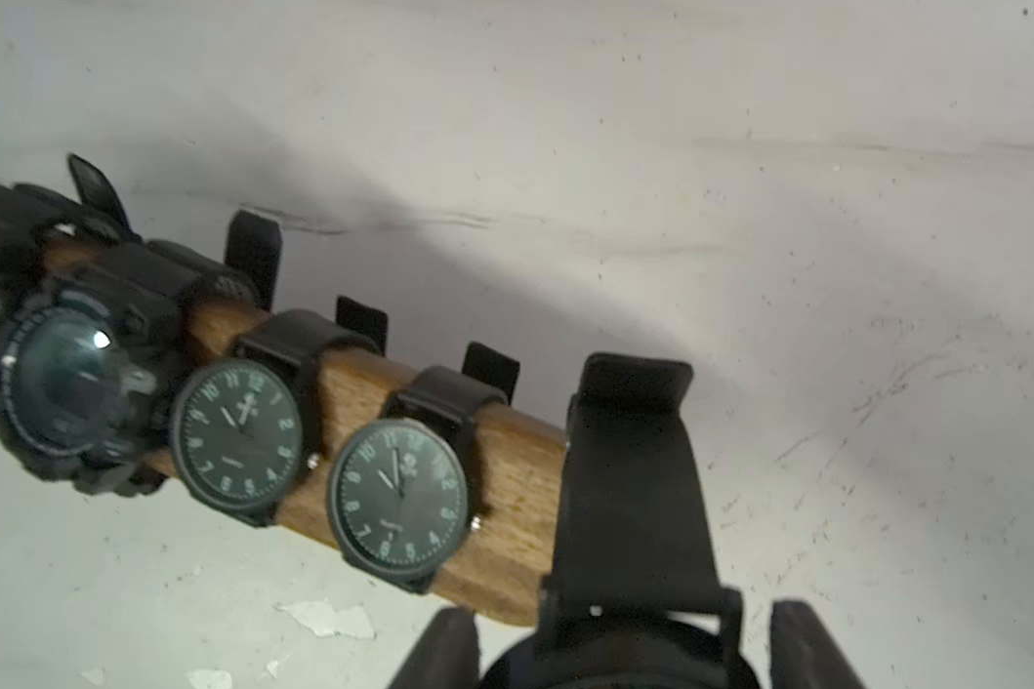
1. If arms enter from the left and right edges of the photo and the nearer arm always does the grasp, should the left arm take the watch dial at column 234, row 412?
Yes
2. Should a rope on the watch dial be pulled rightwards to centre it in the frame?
Yes
